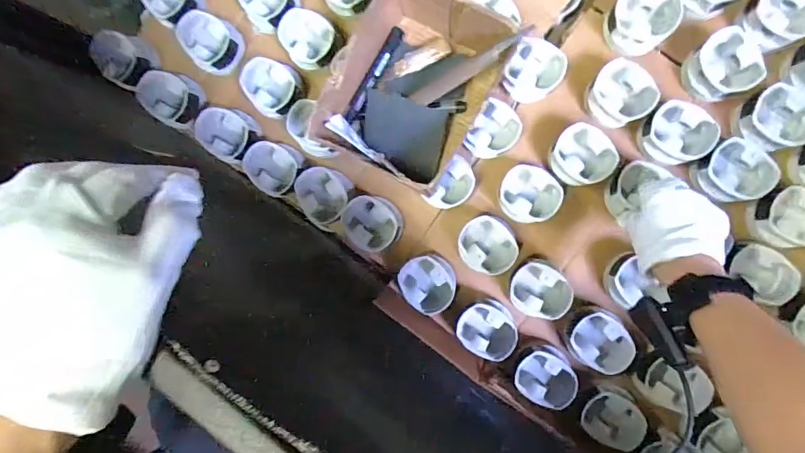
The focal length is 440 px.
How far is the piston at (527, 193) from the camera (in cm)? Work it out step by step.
Edge pixels: (498, 193), (564, 193)
True size ≈ 8.7 cm
Size in pixels = 564 − 498 = 66 px
Distance from the camera = focal length × true size ÷ size in pixels = 440 × 8.7 ÷ 66 = 58.0 cm
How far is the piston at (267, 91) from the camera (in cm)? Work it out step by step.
Edge pixels: (246, 62), (291, 106)
True size ≈ 9.0 cm
Size in pixels = √((291 − 246)² + (106 − 62)²) = 63 px
Distance from the camera = focal length × true size ÷ size in pixels = 440 × 9.0 ÷ 63 = 62.9 cm
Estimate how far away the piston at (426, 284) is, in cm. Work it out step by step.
Edge pixels: (428, 254), (428, 315)
True size ≈ 8.4 cm
Size in pixels = 315 − 254 = 61 px
Distance from the camera = focal length × true size ÷ size in pixels = 440 × 8.4 ÷ 61 = 60.6 cm
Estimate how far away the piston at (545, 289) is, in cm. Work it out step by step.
Edge pixels: (509, 291), (573, 291)
True size ≈ 8.6 cm
Size in pixels = 573 − 509 = 64 px
Distance from the camera = focal length × true size ÷ size in pixels = 440 × 8.6 ÷ 64 = 59.1 cm
